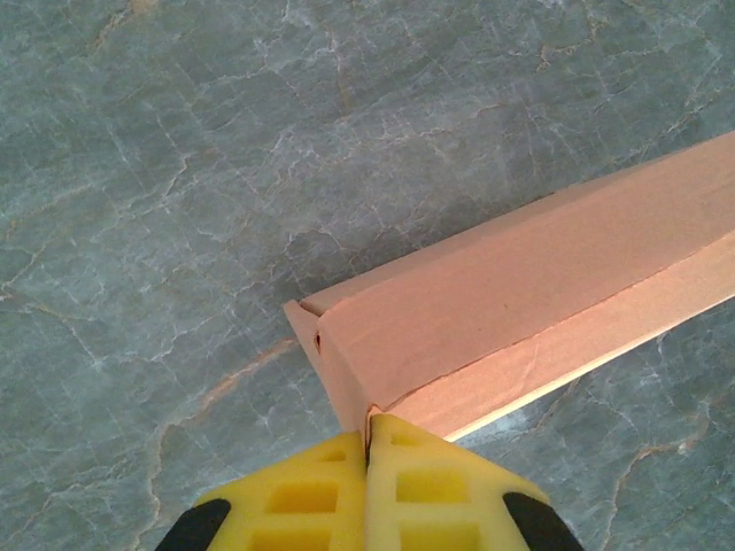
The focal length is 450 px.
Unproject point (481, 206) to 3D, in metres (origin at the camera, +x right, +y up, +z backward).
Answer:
(0.061, 0.036, -0.229)

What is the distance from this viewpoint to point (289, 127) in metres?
0.212

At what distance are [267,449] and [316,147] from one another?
0.481 feet

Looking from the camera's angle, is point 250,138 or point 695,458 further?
point 695,458

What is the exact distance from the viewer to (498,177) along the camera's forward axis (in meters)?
0.230

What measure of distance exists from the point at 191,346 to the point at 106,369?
38 mm

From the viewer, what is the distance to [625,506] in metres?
0.250

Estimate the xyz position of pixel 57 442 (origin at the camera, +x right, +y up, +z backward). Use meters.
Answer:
(-0.137, -0.075, -0.201)

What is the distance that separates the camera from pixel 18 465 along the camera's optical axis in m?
0.199

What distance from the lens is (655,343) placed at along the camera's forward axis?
0.818 feet

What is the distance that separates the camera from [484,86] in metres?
0.227

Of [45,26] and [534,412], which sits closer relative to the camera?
[45,26]

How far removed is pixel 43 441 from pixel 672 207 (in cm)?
26.3

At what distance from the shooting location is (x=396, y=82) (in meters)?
0.219

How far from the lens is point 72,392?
0.201m

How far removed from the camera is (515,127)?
0.230 metres

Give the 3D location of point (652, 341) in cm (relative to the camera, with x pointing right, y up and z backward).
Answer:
(16.2, -3.6, -24.9)

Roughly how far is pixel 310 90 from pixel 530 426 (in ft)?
0.670

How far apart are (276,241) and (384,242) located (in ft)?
0.170

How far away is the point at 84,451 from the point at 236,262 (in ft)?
0.359

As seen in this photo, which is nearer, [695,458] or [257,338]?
[257,338]
